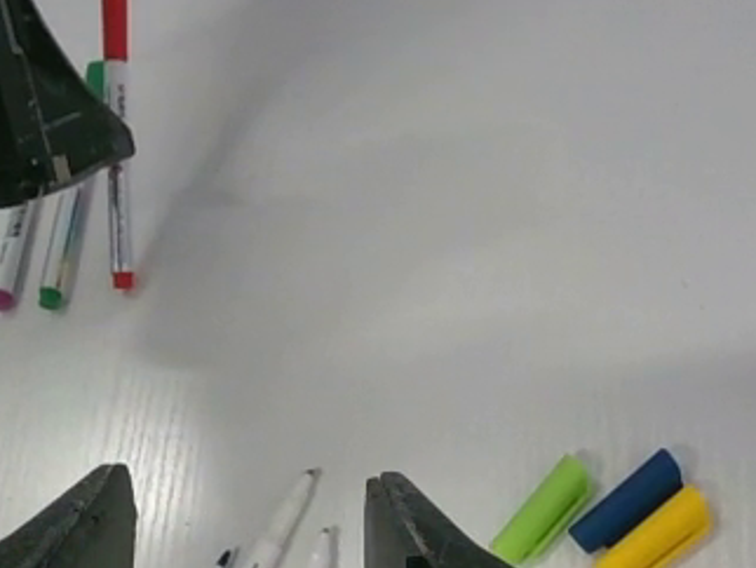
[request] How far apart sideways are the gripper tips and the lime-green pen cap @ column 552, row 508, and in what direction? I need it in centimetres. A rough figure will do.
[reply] My estimate is 9 centimetres to the right.
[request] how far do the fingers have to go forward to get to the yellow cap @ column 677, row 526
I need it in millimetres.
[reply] Something like 67 millimetres.
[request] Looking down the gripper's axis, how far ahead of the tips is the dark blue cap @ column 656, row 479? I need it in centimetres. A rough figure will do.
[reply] 8 centimetres ahead.
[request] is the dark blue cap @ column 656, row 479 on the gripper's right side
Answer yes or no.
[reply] Yes.
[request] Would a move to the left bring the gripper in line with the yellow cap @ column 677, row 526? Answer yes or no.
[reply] No.
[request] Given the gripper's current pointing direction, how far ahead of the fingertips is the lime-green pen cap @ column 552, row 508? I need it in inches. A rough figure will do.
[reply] Approximately 3 inches.
